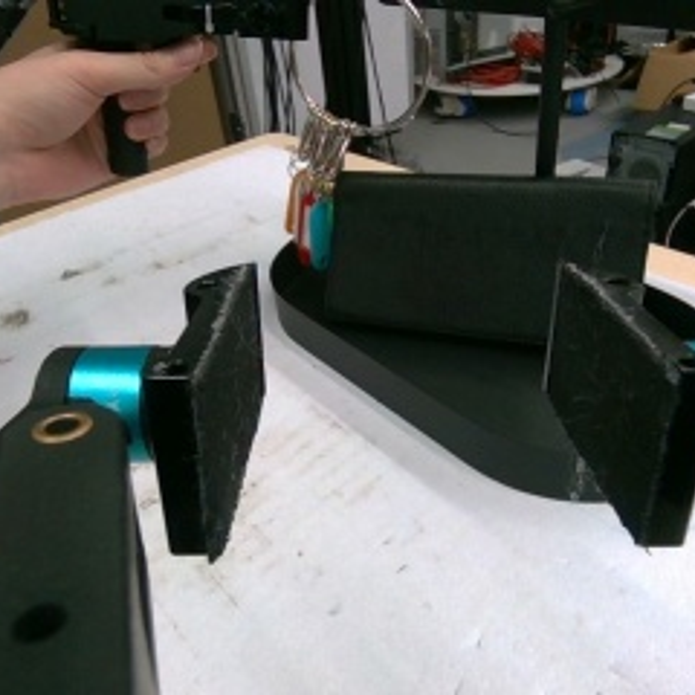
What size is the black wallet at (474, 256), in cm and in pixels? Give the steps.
Real span ≈ 18.1 cm
Opposite edges: (332, 251), (645, 264)
Span in the image = √((645 - 332)² + (264 - 251)²) = 313 px
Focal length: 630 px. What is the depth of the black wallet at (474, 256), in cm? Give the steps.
Depth = focal length × real span / span in the image = 630 × 18.1 / 313 = 36.4 cm
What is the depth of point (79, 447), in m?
0.068
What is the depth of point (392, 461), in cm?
31.0
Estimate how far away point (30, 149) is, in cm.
33.7
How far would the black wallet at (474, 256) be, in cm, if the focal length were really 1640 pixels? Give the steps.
Depth = focal length × real span / span in the image = 1640 × 18.1 / 313 = 94.8 cm
